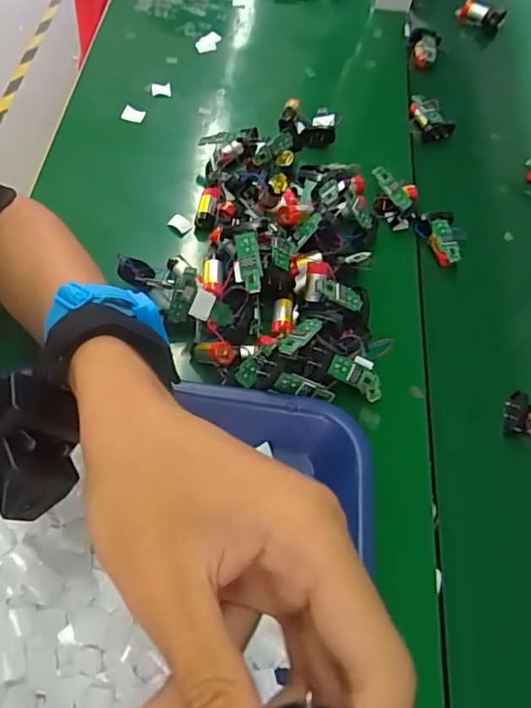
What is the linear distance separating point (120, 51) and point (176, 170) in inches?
7.08

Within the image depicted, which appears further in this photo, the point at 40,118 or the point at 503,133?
the point at 40,118

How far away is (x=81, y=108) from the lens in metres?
0.505

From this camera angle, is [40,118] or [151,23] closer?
[151,23]

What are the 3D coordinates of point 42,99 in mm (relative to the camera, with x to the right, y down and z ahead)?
(-792, -903, 1810)

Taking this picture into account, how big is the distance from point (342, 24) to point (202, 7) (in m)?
0.164

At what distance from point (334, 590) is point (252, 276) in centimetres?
27.0

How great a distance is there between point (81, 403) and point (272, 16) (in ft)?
1.975

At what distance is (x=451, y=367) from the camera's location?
51.4 cm

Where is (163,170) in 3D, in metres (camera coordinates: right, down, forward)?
(-0.097, -0.172, 0.492)

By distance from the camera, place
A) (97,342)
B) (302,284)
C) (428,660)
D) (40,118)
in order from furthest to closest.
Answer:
(40,118), (302,284), (428,660), (97,342)

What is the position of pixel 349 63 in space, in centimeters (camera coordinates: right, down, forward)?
(8.9, -31.7, 59.0)

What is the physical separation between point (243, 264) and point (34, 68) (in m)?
1.812

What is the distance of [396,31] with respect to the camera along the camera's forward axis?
629 mm

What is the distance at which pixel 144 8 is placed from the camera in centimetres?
59.7

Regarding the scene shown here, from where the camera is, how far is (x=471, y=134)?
560mm

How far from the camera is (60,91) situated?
1.792 m

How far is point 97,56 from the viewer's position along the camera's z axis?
0.543 meters

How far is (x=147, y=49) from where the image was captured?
1.844ft

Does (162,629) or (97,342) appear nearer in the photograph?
(162,629)

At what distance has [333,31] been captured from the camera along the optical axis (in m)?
0.622

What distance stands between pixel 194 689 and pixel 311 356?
25.3cm

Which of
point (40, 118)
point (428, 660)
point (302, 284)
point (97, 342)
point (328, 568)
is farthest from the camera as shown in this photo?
point (40, 118)
